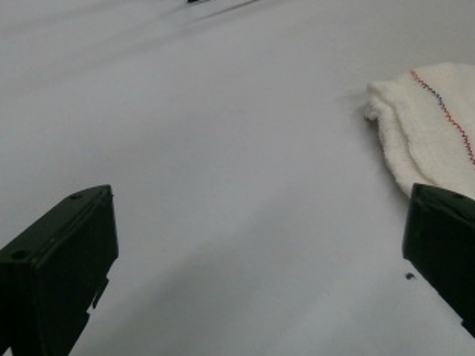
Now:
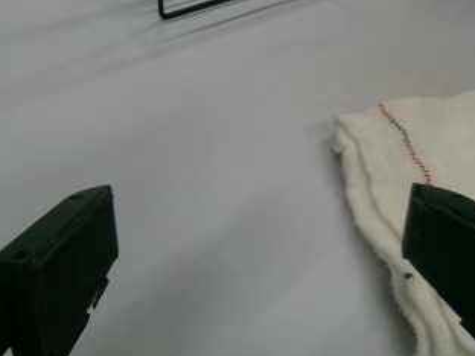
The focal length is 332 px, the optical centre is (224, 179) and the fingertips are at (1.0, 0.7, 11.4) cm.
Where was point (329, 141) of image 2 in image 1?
[363, 109]
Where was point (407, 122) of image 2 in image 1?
[440, 87]
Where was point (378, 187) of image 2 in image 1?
[417, 148]
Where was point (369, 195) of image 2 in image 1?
[408, 155]
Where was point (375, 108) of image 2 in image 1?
[407, 76]
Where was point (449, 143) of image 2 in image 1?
out of view
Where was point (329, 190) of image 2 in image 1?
[366, 154]
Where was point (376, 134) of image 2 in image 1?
[411, 99]
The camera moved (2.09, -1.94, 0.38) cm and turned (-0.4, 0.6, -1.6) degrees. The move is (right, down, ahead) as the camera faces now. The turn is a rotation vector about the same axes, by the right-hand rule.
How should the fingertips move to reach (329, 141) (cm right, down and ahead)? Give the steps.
Same point in image 1: (363, 109)
Lens distortion: small
With the camera's turn undone = (363, 109) rotated by (0.4, -0.6, 1.6) degrees = (361, 111)
Disparity in x = 361 - 329 = 32 px
Pixels from centre = 361 - 224 = 137 px
Depth = (focal length * move right - pixels from centre * move ahead) / disparity = (332 * 2.09 - 137 * 0.38) / 32 = (693.88 - 52.06) / 32 = 641.82 / 32 = 20.1 cm
Right of the camera = (x - centre x) * depth / focal length = (329 - 224) * 20.1 / 332 = 6.4 cm
Down from the camera = (y - centre y) * depth / focal length = (141 - 179) * 20.1 / 332 = -2.3 cm
Offset = (right, down, depth) - fingertips = (6.4, -2.3, 20.1) - (1.0, 0.7, 11.4) = (5.4, -3.0, 8.7) cm
Between the fingers? no
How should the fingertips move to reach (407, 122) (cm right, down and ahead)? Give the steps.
Same point in image 1: (440, 87)
Lens distortion: small
With the camera's turn undone = (440, 87) rotated by (0.4, -0.6, 1.6) degrees = (438, 91)
Disparity in x = 438 - 407 = 31 px
Pixels from centre = 438 - 224 = 214 px
Depth = (focal length * move right - pixels from centre * move ahead) / disparity = (332 * 2.09 - 214 * 0.38) / 31 = (693.88 - 81.32) / 31 = 612.56 / 31 = 19.8 cm
Right of the camera = (x - centre x) * depth / focal length = (407 - 224) * 19.8 / 332 = 10.9 cm
Down from the camera = (y - centre y) * depth / focal length = (122 - 179) * 19.8 / 332 = -3.4 cm
Offset = (right, down, depth) - fingertips = (10.9, -3.4, 19.8) - (1.0, 0.7, 11.4) = (9.9, -4.1, 8.4) cm
Between the fingers? no
